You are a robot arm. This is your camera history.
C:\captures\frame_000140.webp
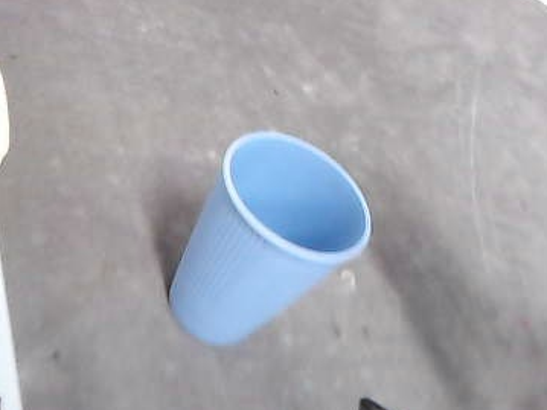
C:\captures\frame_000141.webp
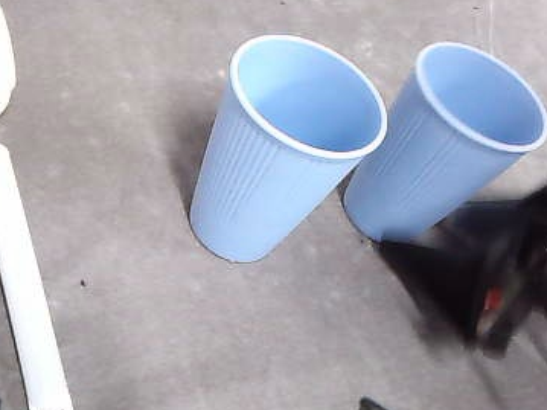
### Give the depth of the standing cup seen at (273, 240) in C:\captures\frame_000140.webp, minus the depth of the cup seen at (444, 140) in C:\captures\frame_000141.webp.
-5 centimeters

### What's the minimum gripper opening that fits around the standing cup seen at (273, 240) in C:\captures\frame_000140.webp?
7 centimeters

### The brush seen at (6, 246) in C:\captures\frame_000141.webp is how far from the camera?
35 centimeters

